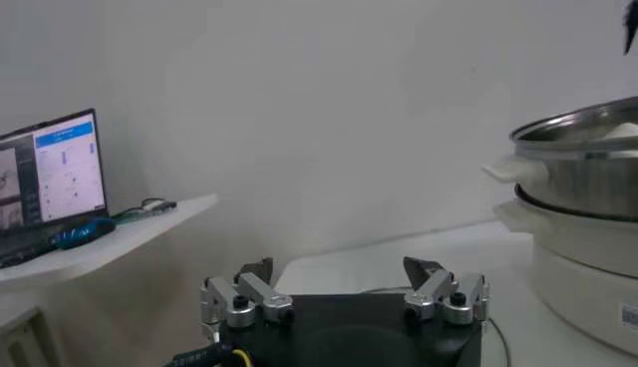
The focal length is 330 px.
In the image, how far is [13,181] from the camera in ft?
2.49

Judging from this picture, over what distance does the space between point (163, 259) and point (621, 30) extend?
111.9cm

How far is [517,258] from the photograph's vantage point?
1.773 feet

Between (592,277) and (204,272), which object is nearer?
(592,277)

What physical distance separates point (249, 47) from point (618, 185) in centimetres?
67.7

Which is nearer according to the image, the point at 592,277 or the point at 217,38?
the point at 592,277

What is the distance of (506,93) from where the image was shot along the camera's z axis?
0.66m

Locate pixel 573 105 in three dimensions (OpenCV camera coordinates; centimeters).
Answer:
(50.4, -16.3, 64.8)

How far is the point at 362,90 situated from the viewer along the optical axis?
70.1 centimetres

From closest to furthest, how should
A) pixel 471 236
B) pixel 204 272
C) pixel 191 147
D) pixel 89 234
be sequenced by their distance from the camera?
pixel 89 234 < pixel 471 236 < pixel 191 147 < pixel 204 272

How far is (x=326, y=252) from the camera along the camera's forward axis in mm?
783

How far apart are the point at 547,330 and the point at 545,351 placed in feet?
0.12

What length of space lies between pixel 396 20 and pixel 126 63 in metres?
0.63

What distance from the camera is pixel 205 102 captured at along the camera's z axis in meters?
0.76

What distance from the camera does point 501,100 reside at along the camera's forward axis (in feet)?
2.19

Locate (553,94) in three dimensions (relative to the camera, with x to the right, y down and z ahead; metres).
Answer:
(0.464, -0.185, 0.649)

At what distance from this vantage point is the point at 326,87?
0.71 m
